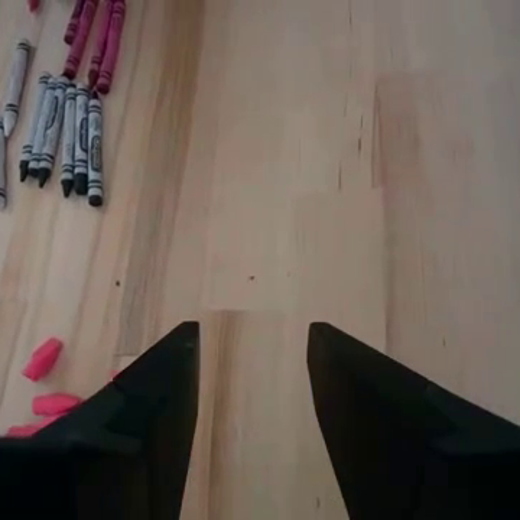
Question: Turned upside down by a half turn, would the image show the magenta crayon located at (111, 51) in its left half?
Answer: No

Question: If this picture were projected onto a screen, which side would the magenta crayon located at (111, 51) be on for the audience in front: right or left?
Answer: Left

